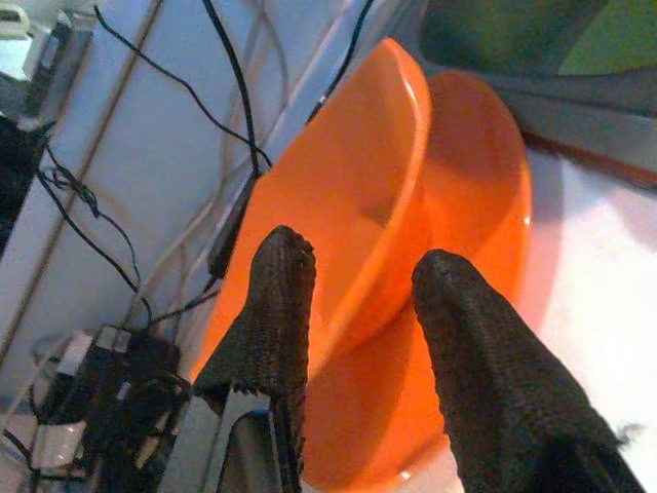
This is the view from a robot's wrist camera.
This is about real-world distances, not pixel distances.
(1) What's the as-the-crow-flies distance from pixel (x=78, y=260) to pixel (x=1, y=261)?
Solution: About 0.074 m apart.
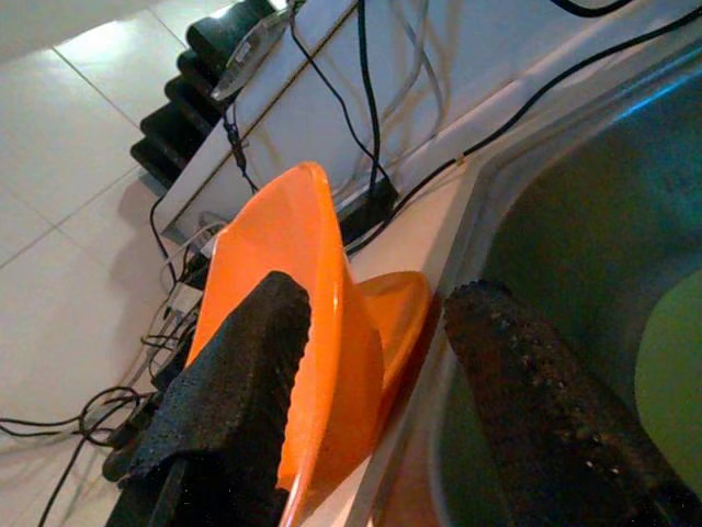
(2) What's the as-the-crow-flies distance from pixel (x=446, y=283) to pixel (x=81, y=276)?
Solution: About 0.675 m apart.
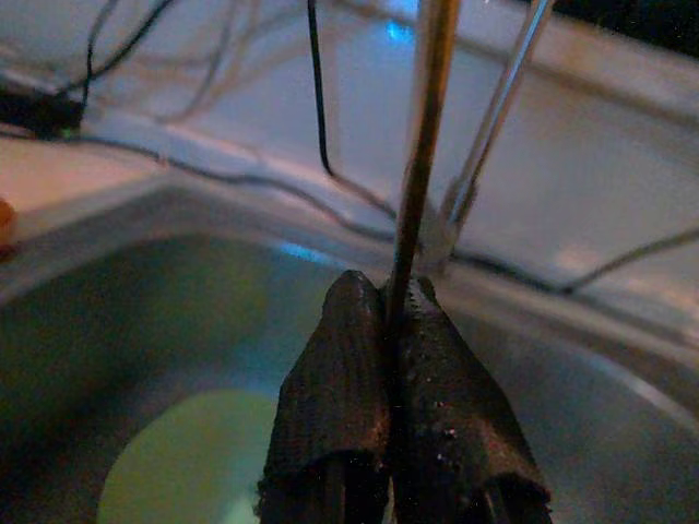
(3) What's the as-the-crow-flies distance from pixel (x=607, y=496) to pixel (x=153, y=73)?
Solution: About 0.560 m apart.
